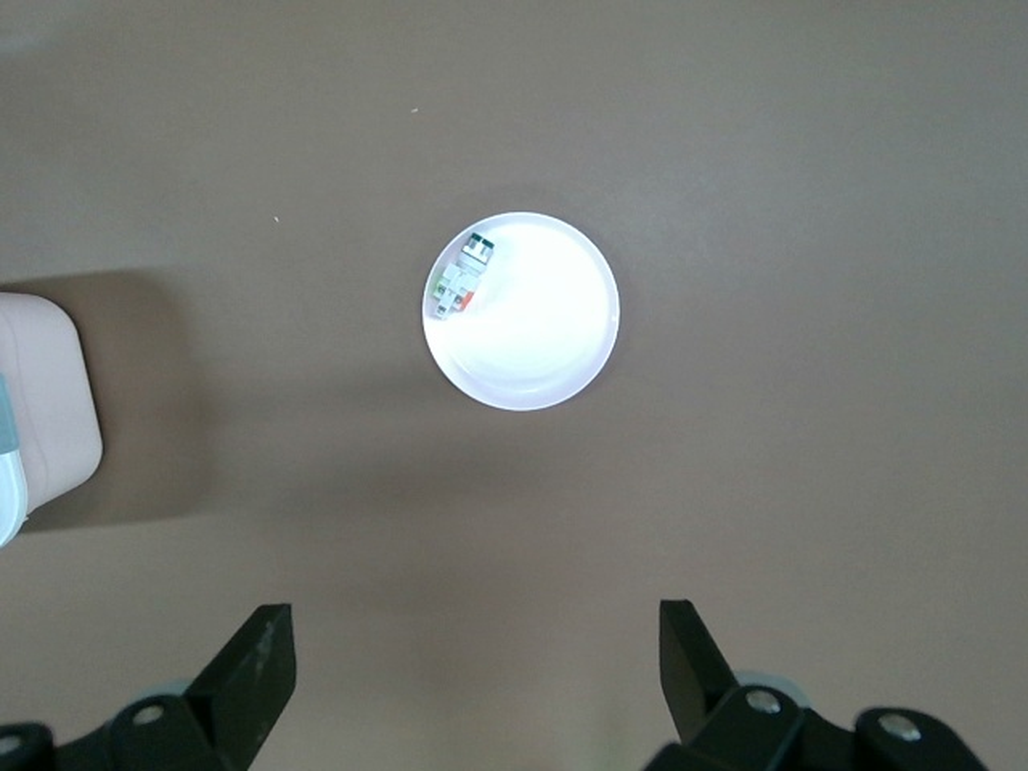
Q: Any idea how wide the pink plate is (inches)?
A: 7
